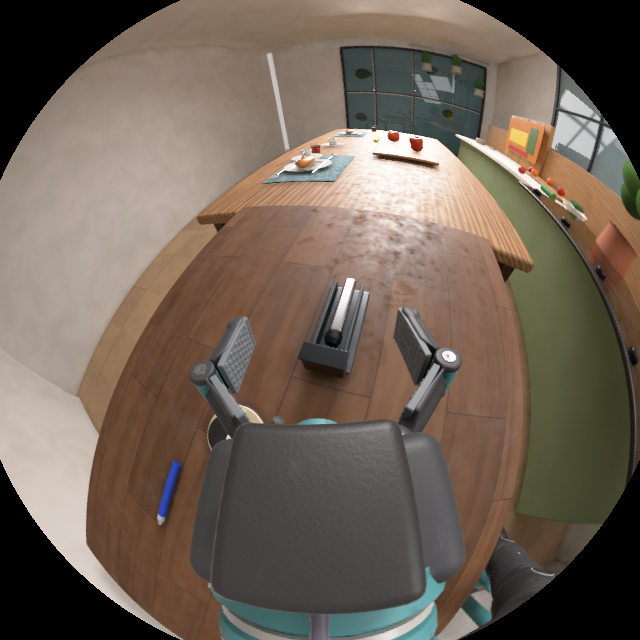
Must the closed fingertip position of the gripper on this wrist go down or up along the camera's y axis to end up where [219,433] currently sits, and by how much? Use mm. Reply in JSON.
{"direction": "down", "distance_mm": 160}

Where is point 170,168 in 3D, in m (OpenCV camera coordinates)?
(-2.079, -2.107, 1.852)

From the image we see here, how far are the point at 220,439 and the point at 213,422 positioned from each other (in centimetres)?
2.9

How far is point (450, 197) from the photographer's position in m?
0.761

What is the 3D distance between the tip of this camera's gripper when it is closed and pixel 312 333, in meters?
0.237

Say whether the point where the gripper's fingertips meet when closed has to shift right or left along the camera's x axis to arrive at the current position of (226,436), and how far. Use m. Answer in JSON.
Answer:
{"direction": "left", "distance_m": 0.135}

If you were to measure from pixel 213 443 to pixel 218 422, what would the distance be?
34 mm

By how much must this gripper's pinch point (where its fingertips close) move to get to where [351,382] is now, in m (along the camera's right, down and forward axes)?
(0.047, 0.093, 0.181)

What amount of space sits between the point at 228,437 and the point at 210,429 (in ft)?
0.119

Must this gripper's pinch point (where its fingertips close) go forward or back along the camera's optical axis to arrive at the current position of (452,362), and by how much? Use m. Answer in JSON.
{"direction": "back", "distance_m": 0.052}

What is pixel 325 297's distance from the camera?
0.413 metres

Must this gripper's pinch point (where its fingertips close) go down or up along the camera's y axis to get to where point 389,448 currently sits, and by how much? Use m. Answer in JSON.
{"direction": "down", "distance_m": 0.017}

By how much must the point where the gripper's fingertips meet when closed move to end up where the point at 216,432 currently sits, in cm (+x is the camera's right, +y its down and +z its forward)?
(-15.3, 15.9, 11.4)

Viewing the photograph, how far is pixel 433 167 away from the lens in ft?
3.412

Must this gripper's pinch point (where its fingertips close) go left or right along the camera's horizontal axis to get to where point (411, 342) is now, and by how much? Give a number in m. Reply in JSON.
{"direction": "right", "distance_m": 0.048}

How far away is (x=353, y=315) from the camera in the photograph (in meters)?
0.341

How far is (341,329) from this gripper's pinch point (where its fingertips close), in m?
0.201

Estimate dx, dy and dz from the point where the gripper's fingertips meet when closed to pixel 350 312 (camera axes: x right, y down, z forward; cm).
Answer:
(5.3, -1.8, 24.2)

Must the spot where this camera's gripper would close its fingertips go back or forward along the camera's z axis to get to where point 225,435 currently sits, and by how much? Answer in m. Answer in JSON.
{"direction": "forward", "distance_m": 0.111}

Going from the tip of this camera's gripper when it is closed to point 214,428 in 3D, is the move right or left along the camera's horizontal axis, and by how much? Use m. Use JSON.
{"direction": "left", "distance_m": 0.157}
